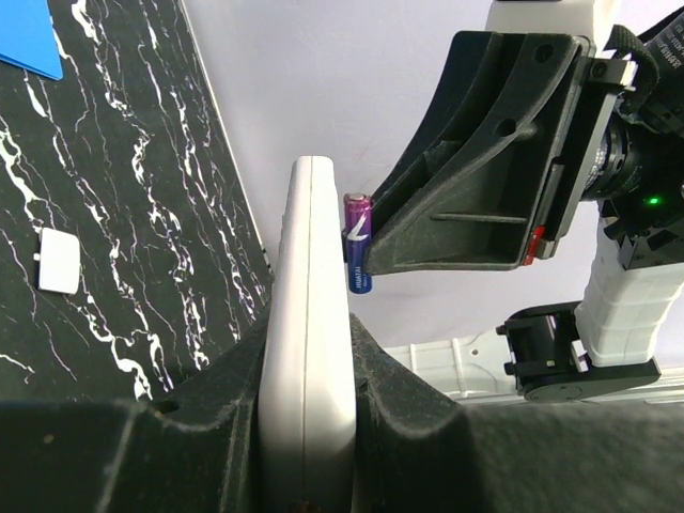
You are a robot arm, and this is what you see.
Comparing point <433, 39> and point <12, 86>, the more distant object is point <433, 39>.
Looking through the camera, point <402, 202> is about 202 millimetres away.
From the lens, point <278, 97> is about 745 millimetres away.
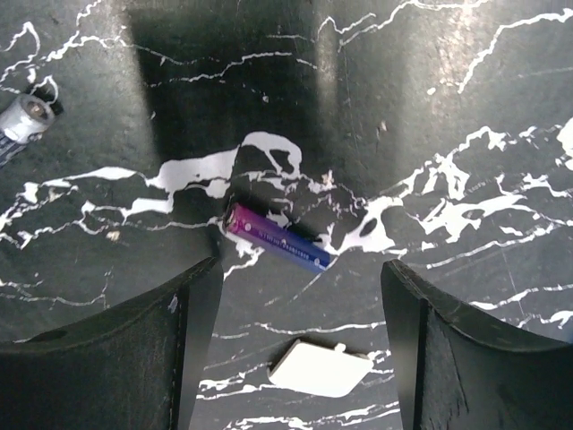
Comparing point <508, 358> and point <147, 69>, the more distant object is point <147, 69>.
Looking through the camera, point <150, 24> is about 104 millimetres away.
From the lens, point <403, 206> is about 145 millimetres away.
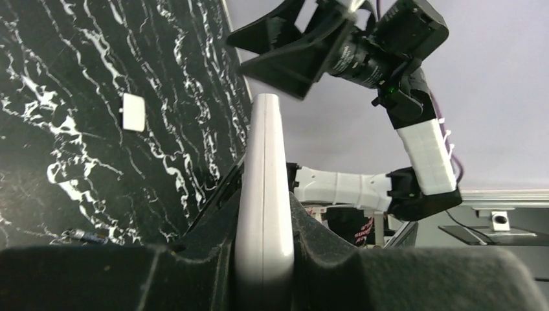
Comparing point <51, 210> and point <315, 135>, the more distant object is point <315, 135>.
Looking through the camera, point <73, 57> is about 315 millimetres away.
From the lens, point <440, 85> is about 684 millimetres away.
